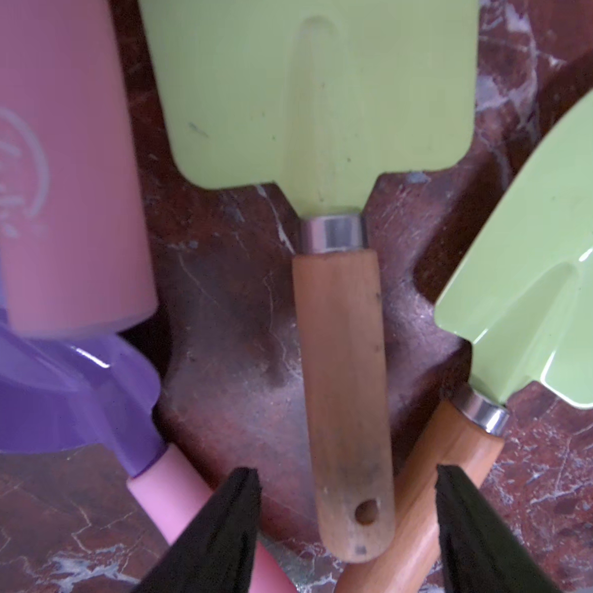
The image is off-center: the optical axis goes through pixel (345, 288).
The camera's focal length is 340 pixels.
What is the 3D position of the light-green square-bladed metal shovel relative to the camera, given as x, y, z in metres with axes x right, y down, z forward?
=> [-0.005, -0.046, 0.084]
